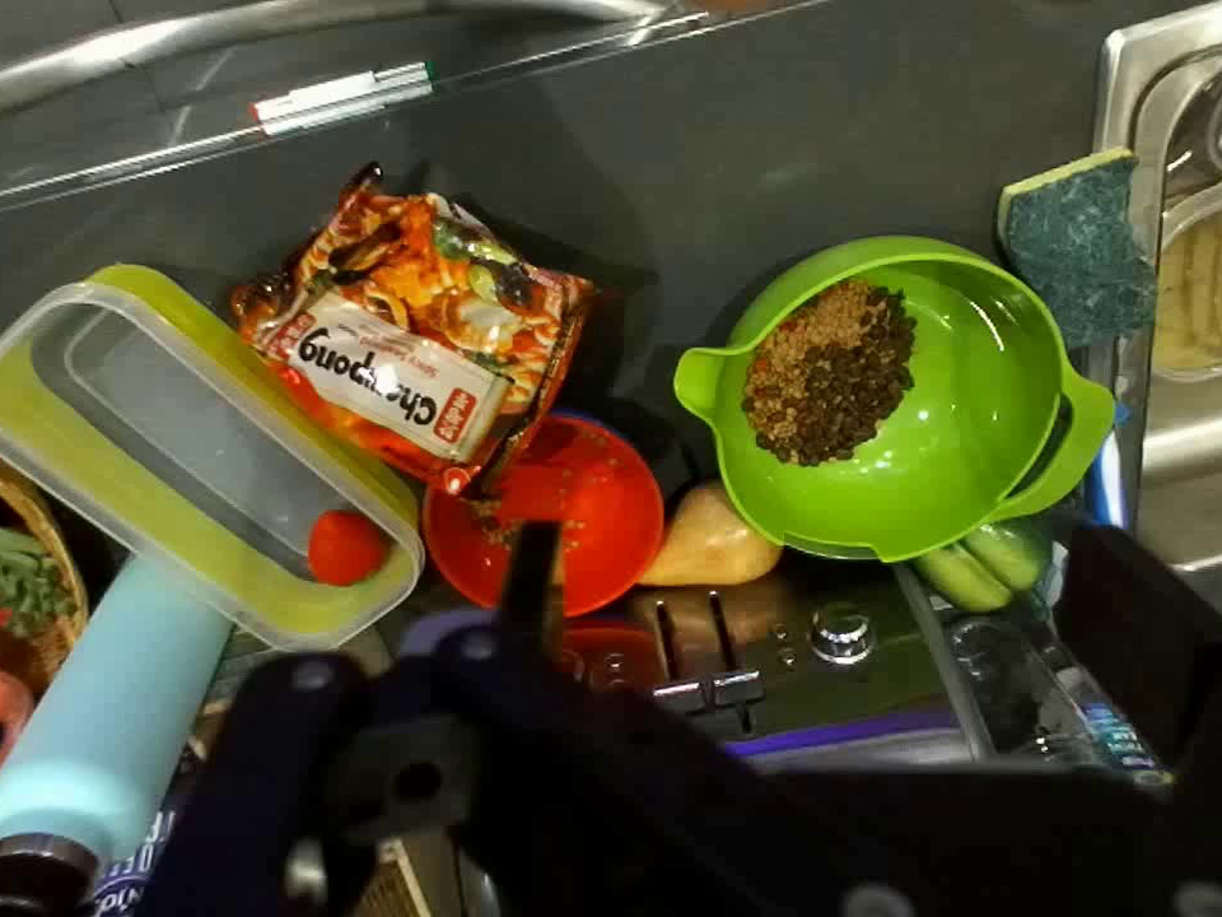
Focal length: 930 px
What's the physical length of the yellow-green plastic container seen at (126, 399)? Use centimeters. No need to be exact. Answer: 24 centimeters.
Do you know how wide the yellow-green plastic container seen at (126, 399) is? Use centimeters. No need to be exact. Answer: 13 centimeters.
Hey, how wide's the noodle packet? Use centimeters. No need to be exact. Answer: 14 centimeters.
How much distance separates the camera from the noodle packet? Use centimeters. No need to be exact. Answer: 46 centimeters.
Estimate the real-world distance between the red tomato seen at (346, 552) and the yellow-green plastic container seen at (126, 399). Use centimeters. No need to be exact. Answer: 15 centimeters.
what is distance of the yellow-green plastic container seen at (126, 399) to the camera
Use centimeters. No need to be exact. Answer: 53 centimeters.
